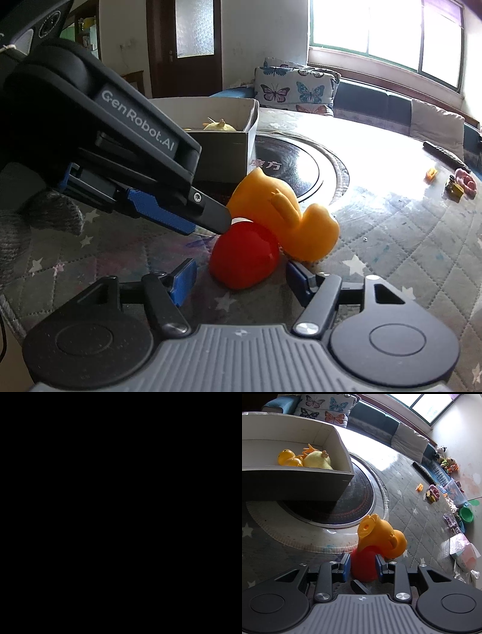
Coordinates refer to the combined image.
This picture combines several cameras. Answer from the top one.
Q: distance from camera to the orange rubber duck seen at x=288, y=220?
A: 6.3 in
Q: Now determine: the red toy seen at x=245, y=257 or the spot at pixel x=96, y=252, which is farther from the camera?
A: the spot at pixel x=96, y=252
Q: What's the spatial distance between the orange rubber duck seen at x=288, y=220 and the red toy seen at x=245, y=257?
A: 1.6 in
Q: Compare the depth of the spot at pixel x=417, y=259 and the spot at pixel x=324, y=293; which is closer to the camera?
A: the spot at pixel x=324, y=293
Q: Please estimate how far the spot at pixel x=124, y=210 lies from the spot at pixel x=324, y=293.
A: 5.2 in
